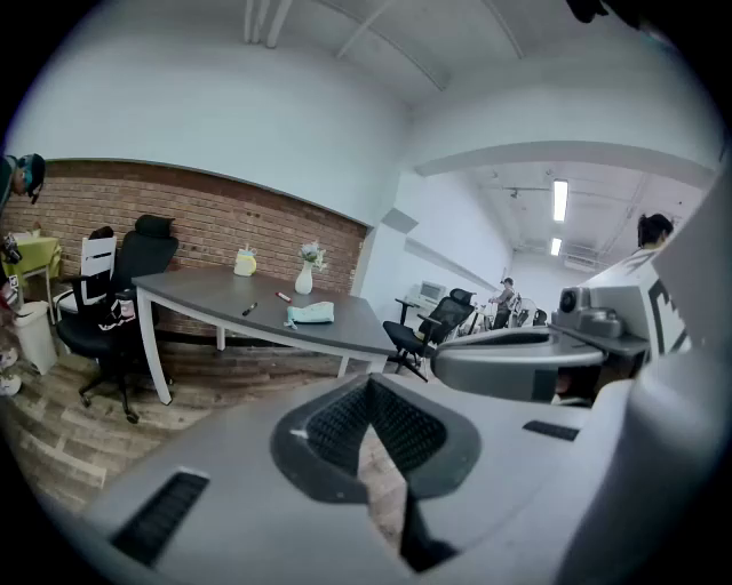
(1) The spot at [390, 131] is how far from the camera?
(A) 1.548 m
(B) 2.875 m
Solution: (A) 1.548 m
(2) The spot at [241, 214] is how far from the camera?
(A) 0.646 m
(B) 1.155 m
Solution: (B) 1.155 m
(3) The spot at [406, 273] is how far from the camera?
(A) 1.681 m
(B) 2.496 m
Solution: (B) 2.496 m
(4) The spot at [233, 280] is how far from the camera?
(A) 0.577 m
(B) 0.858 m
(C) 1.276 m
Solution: (B) 0.858 m
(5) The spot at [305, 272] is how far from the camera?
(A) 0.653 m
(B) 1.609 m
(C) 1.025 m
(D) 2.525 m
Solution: (C) 1.025 m
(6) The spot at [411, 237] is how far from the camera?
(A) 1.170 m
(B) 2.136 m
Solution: (B) 2.136 m
